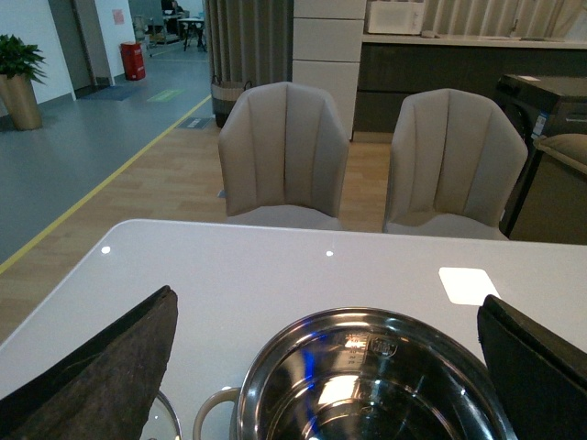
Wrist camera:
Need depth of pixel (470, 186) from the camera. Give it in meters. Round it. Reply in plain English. Along the camera's viewing axis, pixel (470, 186) is 1.41 m out.
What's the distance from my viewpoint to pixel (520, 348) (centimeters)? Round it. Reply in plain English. The distance from the camera to pixel (520, 348) is 8 cm.
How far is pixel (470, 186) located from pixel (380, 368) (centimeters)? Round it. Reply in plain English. distance from pixel (470, 186) to pixel (380, 368) is roughly 120 cm
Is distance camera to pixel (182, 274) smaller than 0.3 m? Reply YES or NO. NO.
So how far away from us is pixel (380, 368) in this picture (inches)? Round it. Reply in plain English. The range from the camera to pixel (380, 368) is 16 in.
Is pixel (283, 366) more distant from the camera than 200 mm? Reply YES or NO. YES.
